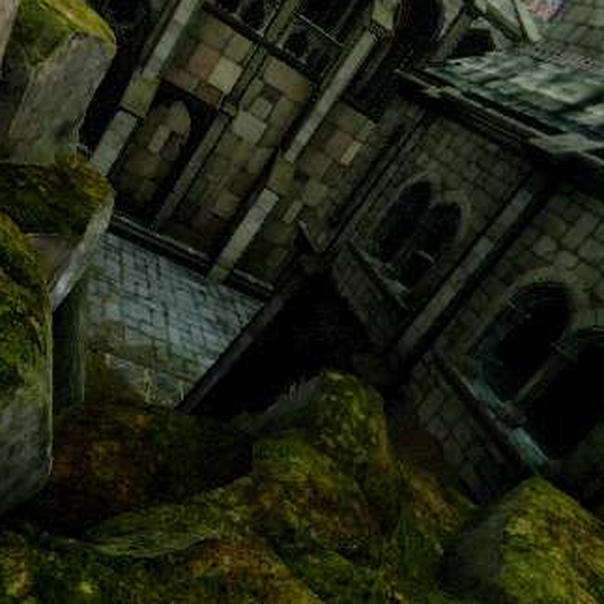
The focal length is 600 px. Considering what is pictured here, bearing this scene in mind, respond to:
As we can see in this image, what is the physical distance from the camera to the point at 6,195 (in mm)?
4369

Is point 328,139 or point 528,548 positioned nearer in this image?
point 528,548

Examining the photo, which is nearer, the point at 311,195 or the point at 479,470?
the point at 479,470

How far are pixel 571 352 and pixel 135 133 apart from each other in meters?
17.1

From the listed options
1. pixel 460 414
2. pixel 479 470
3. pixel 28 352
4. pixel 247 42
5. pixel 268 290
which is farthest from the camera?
pixel 268 290

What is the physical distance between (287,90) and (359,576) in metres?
19.8

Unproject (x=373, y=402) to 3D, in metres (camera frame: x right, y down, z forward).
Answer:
(0.67, 0.96, 6.19)

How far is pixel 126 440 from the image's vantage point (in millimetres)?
5438

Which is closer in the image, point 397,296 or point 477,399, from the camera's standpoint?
point 477,399

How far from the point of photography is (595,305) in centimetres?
775

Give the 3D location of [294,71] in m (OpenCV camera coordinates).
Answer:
(-0.32, -8.42, 21.00)

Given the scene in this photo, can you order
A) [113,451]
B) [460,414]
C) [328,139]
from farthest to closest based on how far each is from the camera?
[328,139] > [460,414] > [113,451]

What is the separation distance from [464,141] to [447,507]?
22.5ft

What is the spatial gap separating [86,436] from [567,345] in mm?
5827

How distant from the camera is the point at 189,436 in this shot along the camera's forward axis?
6.00 meters

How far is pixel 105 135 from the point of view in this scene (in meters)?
19.3

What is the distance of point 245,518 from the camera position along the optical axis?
4.05 m

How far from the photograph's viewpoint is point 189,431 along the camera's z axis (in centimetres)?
605

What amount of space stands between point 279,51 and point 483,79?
34.5 ft

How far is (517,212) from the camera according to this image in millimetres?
9066

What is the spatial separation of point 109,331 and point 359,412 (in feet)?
39.7

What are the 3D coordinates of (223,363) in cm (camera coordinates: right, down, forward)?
(-187, 135, 1393)

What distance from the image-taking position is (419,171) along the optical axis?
11.6 meters
